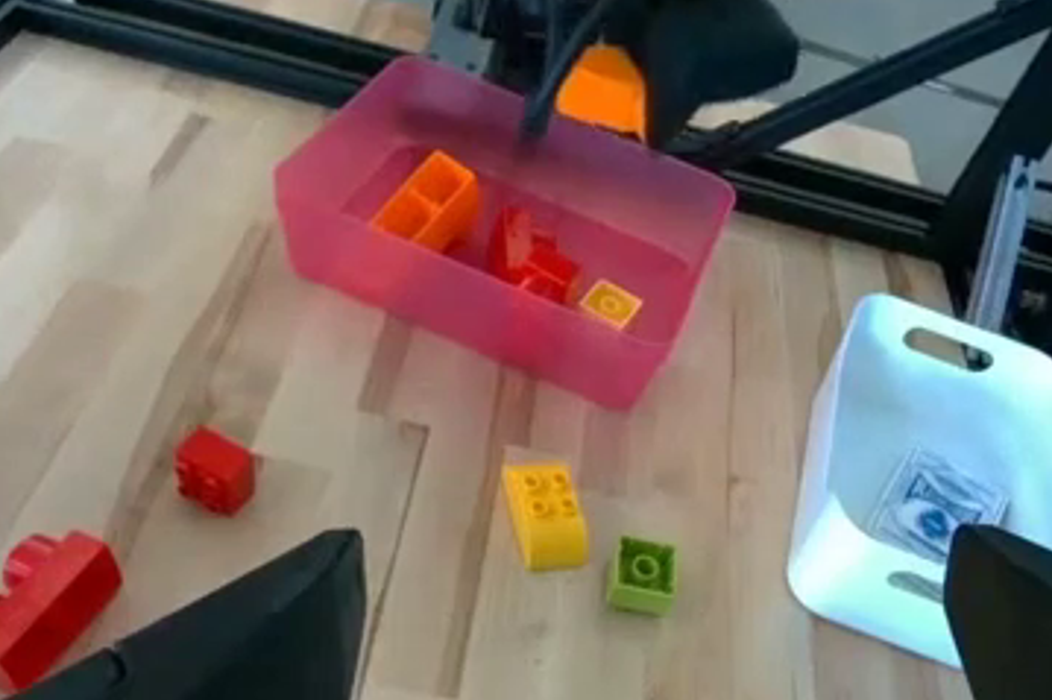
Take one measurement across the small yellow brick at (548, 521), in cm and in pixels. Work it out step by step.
Real size ~ 5.7 cm
Endpoints: (534, 463), (560, 568)
Apparent size = sqrt((560 - 534)**2 + (568 - 463)**2) = 108 px
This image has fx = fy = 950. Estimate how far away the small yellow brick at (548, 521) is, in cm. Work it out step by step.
Depth = focal length * real size / apparent size = 950 * 5.7 / 108 = 50.1 cm
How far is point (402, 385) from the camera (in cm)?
55.0
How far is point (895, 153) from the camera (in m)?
0.864
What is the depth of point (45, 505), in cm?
45.0
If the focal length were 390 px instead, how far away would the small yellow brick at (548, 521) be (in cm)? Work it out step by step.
Depth = focal length * real size / apparent size = 390 * 5.7 / 108 = 20.6 cm
